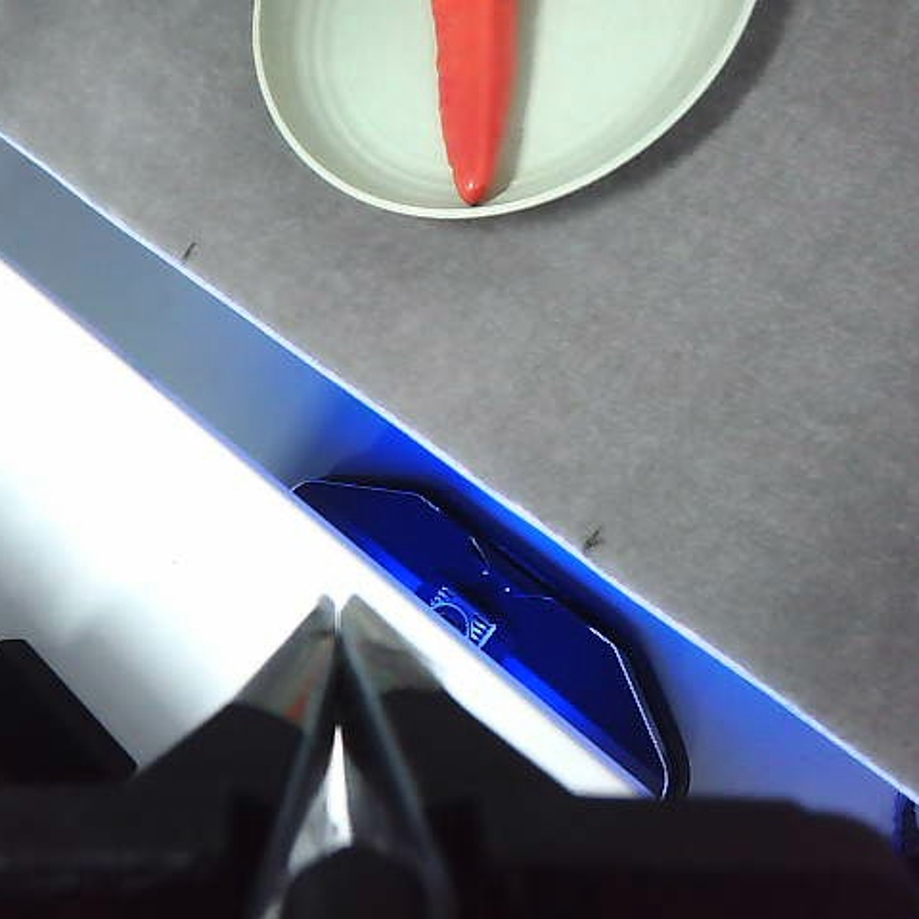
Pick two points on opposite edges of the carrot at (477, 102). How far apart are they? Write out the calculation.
Actual size ≈ 2.6 cm
Endpoints: (441, 102), (508, 102)
Size in pixels = 508 - 441 = 67 px
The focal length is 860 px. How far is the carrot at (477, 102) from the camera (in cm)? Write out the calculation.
Distance = focal length * actual size / size in pixels = 860 * 2.6 / 67 = 33.4 cm
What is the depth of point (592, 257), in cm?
33.0
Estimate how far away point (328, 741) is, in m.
0.11
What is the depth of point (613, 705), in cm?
86.5
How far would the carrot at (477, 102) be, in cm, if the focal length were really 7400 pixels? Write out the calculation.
Distance = focal length * actual size / size in pixels = 7400 * 2.6 / 67 = 287.2 cm
